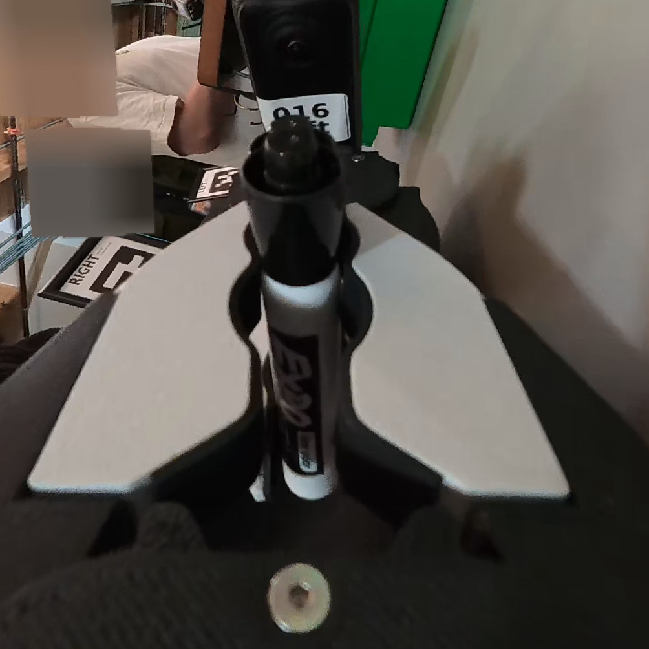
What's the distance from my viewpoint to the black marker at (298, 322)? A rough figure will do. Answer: 11 cm
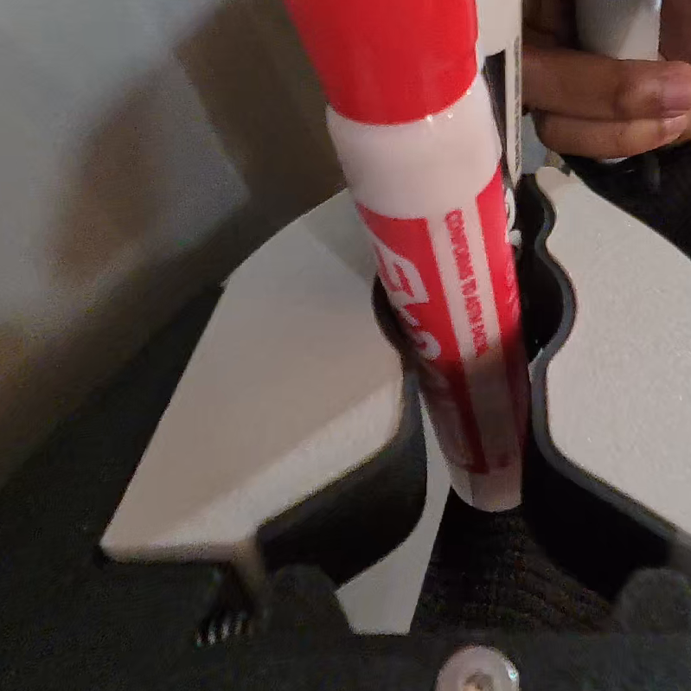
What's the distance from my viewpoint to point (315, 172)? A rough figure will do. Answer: 15 cm
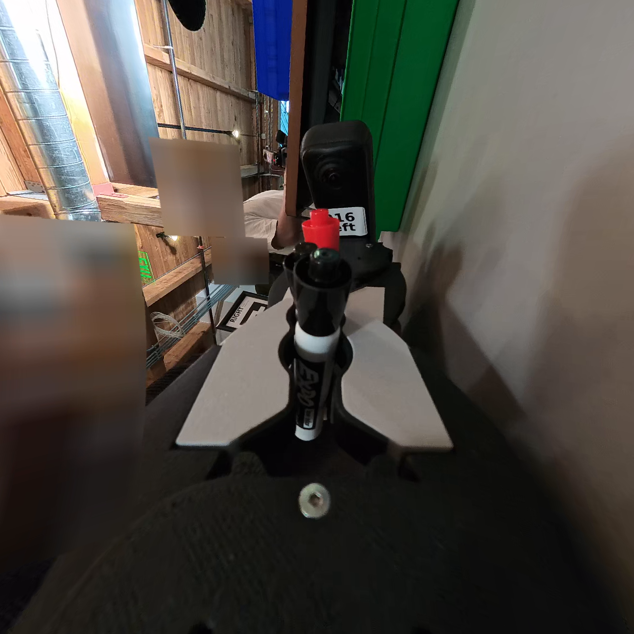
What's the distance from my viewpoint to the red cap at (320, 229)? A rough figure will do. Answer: 11 cm
